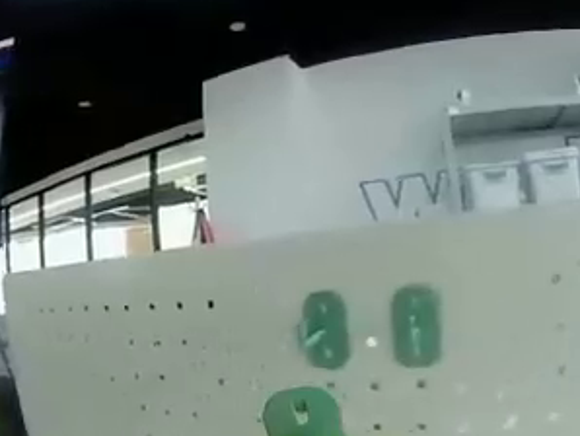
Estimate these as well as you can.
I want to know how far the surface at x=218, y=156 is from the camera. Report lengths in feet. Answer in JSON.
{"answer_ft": 9.9}
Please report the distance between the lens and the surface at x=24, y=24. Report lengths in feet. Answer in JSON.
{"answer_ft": 6.8}
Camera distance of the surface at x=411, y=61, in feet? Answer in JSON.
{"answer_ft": 8.8}
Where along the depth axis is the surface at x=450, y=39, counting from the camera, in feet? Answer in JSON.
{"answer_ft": 8.6}
